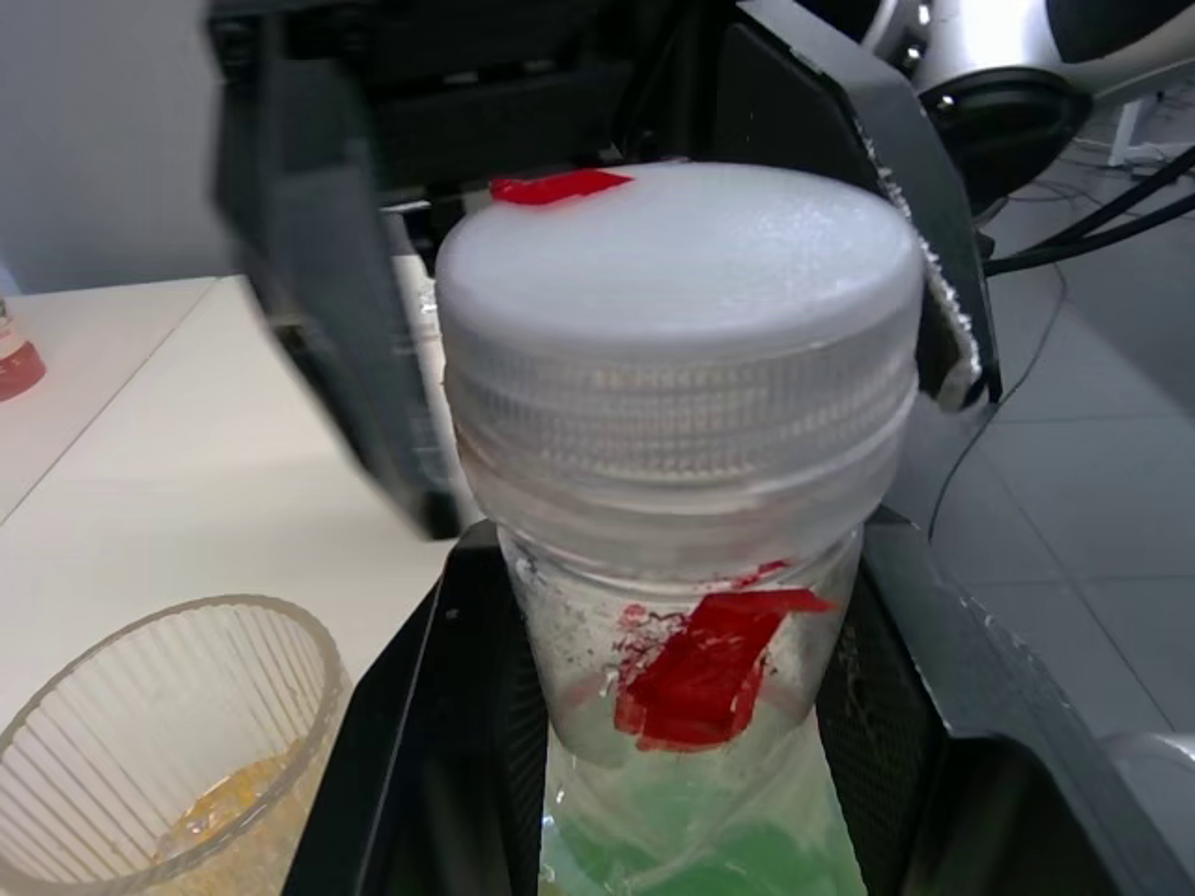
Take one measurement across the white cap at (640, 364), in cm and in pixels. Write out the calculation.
Real span ≈ 3.4 cm
Endpoints: (449, 361), (913, 370)
Span in the image = sqrt((913 - 449)^2 + (370 - 361)^2) = 464 px
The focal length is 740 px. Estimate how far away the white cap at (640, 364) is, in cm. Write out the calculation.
Depth = focal length * real span / span in the image = 740 * 3.4 / 464 = 5.4 cm
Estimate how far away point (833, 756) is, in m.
0.072
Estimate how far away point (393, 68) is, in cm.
9.6
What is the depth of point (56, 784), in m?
0.158
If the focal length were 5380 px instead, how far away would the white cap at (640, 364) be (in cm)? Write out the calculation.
Depth = focal length * real span / span in the image = 5380 * 3.4 / 464 = 39.4 cm
